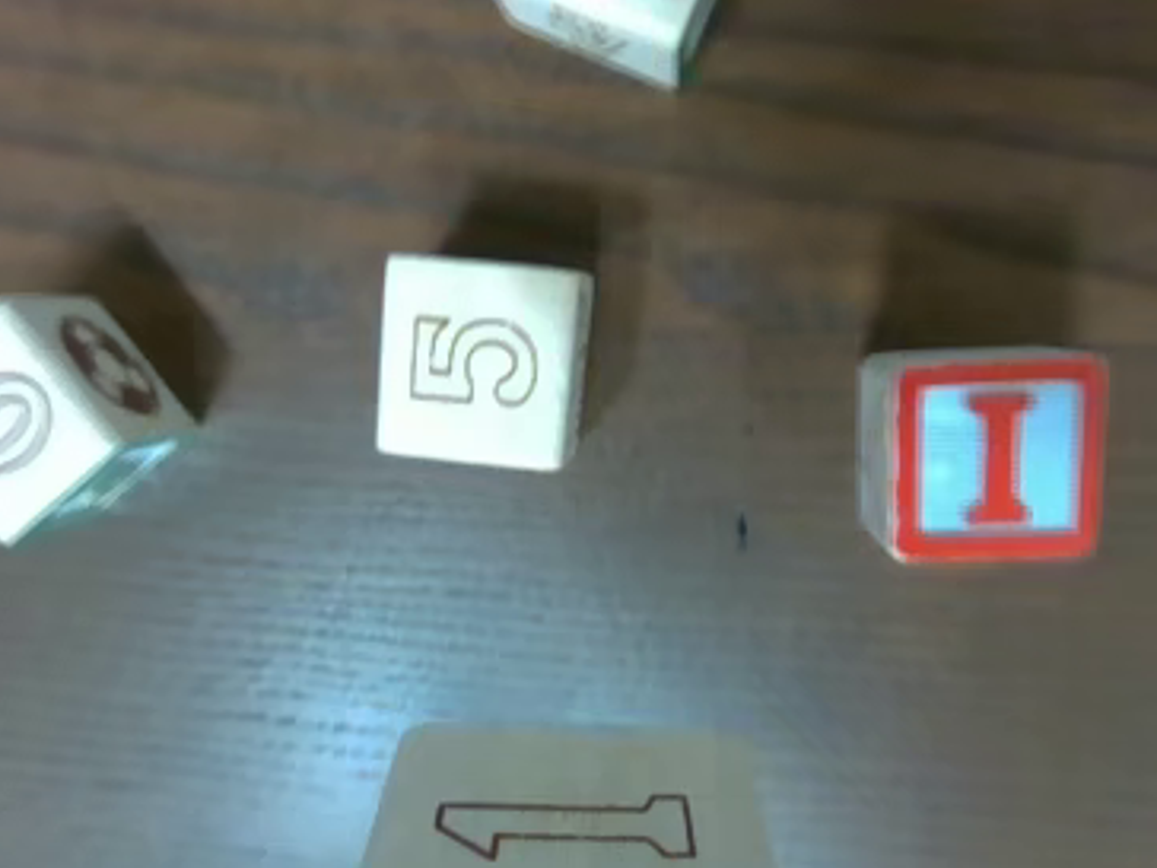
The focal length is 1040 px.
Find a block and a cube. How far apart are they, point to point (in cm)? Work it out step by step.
Block: pixel (36, 411), depth: about 16.7 cm
Cube: pixel (983, 424), depth: about 15.1 cm
Difference across the image: about 14.7 cm
Depth difference = 16.7 - 15.1 = 1.6 cm
Straight-line distance = sqrt(difference across the image^2 + depth difference^2) = sqrt(14.7^2 + 1.6^2) = 14.8 cm
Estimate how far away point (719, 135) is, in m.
0.174
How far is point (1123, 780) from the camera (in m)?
0.193
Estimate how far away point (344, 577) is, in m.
0.200
